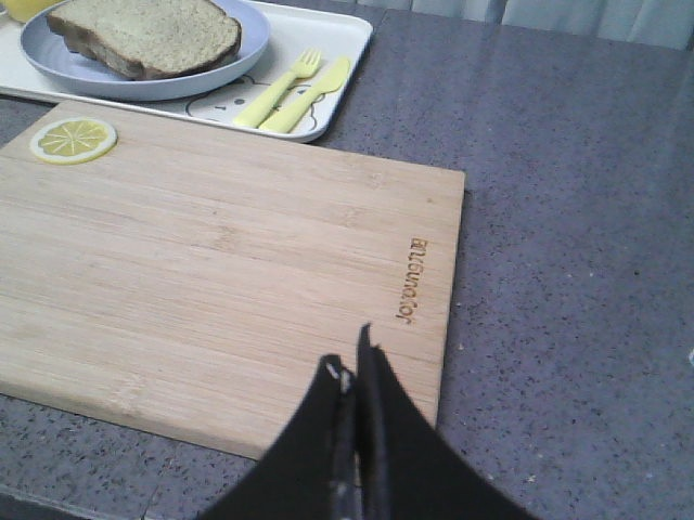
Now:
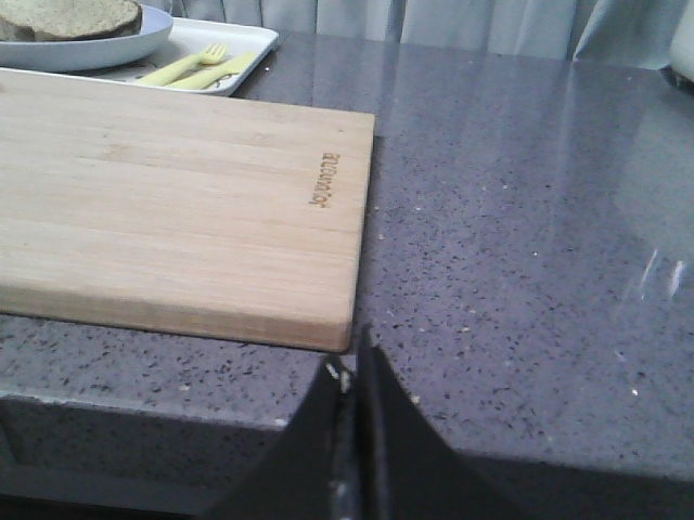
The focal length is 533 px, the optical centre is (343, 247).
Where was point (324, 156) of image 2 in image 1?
[412, 243]
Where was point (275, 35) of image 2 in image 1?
[369, 26]
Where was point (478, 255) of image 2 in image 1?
[553, 376]
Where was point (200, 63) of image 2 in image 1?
[296, 78]
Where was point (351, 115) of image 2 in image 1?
[441, 174]
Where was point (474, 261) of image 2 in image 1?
[548, 385]
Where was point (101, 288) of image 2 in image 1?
[222, 428]
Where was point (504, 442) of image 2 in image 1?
out of view
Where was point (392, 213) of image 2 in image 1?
[473, 311]
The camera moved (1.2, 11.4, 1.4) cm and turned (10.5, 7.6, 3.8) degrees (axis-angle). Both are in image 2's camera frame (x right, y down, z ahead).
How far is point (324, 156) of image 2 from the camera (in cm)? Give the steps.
Match in image 1: (412, 243)
Lens distortion: small
Without the rotation = (412, 243) rotated by (-10.5, -7.6, -3.8) degrees = (344, 339)
Shift in y = 339 - 156 = 183 px
Pixels from centre = 339 - 247 = 92 px
Depth = (focal length * move down - pixels from centre * move ahead) / shift = (533 * 11.4 - 92 * 1.4) / 183 = (6076.2 - 128.8) / 183 = 5947.4 / 183 = 32.5 cm
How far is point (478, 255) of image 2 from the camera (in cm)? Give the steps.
Match in image 1: (553, 376)
Lens distortion: small
Without the rotation = (553, 376) rotated by (-10.5, -7.6, -3.8) degrees = (496, 464)
Shift in y = 464 - 255 = 209 px
Pixels from centre = 464 - 247 = 217 px
Depth = (focal length * move down - pixels from centre * move ahead) / shift = (533 * 11.4 - 217 * 1.4) / 209 = (6076.2 - 303.8) / 209 = 5772.4 / 209 = 27.6 cm
